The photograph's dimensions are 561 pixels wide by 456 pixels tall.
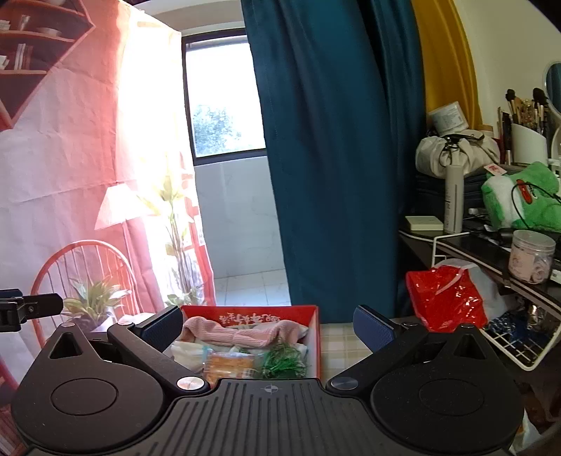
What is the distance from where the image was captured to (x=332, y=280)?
2.062ft

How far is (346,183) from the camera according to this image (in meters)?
0.528

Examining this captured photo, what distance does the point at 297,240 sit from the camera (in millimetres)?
624

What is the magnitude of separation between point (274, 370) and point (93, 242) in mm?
604

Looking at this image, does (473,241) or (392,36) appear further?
(392,36)

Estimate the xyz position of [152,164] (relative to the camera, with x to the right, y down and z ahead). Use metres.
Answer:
(-0.430, -0.298, 0.878)

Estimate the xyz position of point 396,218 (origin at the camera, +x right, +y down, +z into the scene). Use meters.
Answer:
(0.279, -0.059, 0.523)

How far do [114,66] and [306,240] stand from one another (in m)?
0.851

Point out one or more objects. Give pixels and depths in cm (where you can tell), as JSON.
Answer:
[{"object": "red box", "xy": [313, 333], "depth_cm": 45.3}, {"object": "pink ribbed cloth", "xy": [242, 333], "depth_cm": 46.2}, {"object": "white wire basket", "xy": [519, 347]}, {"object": "checked table", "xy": [338, 345], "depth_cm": 56.5}, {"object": "red plastic bag", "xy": [445, 298], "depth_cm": 37.5}, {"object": "cluttered dark desk", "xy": [484, 245], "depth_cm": 39.4}]

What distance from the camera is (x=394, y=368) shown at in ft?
0.207

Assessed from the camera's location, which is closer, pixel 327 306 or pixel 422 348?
pixel 422 348

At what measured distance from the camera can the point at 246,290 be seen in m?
2.022

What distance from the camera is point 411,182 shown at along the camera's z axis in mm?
638

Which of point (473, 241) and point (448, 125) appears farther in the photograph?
point (448, 125)

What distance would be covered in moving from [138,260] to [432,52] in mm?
1232

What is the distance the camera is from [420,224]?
52.6cm

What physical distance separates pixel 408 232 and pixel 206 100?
2080 millimetres

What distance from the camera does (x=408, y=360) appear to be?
68 mm
